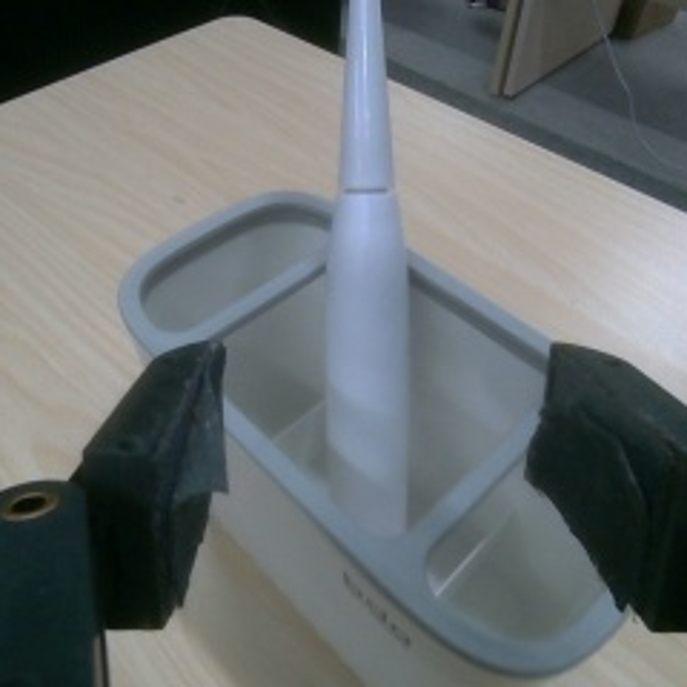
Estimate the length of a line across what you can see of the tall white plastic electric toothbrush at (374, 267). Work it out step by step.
True span: about 2.2 cm
Edge pixels: (327, 267), (405, 267)
Span in the image = 405 - 327 = 78 px
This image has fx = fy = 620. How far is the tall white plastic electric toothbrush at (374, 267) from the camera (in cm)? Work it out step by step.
Distance from the camera = focal length * true span / span in the image = 620 * 2.2 / 78 = 17.5 cm
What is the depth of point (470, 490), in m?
0.135
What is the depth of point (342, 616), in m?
0.171
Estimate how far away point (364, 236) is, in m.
0.166
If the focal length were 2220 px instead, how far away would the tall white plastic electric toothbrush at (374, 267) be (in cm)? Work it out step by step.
Distance from the camera = focal length * true span / span in the image = 2220 * 2.2 / 78 = 62.6 cm
